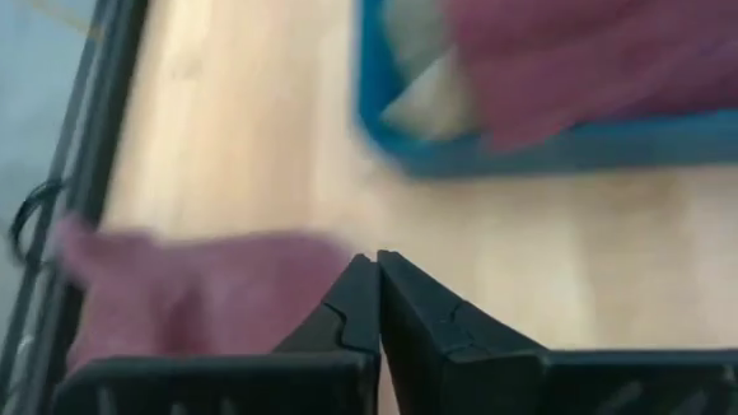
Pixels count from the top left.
**Question:** Please report the distance between the fingertips and the blue tray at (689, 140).
**Answer:** roughly 5.7 inches

